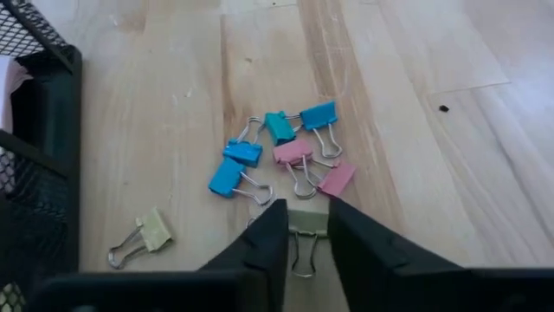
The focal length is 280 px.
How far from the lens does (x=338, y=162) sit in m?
0.097

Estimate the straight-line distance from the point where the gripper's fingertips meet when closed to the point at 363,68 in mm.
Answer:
61

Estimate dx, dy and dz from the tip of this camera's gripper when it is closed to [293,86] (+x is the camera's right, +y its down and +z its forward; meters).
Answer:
(-0.004, -0.048, 0.002)

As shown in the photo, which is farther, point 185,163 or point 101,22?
point 101,22

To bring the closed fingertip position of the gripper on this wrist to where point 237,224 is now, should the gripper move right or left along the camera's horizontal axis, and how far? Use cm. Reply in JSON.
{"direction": "left", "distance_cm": 2.4}

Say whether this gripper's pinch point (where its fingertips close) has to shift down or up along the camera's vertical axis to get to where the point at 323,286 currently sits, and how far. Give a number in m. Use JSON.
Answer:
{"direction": "down", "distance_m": 0.019}

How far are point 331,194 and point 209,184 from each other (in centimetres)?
4.1

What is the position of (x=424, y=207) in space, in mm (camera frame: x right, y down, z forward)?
(47, 16, 91)

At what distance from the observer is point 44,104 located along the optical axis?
120 mm

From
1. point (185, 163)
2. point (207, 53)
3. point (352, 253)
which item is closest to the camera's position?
point (352, 253)

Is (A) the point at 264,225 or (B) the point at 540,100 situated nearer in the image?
(A) the point at 264,225

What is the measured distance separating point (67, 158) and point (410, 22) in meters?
0.157

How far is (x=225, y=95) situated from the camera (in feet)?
0.367

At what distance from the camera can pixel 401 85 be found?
0.367ft

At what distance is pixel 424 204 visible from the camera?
0.091 metres

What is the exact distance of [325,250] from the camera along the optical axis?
88 mm

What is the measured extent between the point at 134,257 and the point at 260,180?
4.8 cm

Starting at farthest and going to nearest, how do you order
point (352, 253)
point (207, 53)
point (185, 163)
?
1. point (207, 53)
2. point (185, 163)
3. point (352, 253)

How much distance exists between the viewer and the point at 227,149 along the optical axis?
3.95 inches

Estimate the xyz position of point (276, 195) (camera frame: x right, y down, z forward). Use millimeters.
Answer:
(-1, 12, 95)

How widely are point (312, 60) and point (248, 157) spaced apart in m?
0.051

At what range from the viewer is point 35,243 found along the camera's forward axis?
96mm

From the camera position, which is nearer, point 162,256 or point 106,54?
point 162,256

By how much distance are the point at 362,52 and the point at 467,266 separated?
3.43 inches

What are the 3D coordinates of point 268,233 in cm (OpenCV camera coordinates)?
(-0.3, 2.0, 7.5)

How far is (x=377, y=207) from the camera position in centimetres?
9.2

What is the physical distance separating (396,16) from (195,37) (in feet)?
0.307
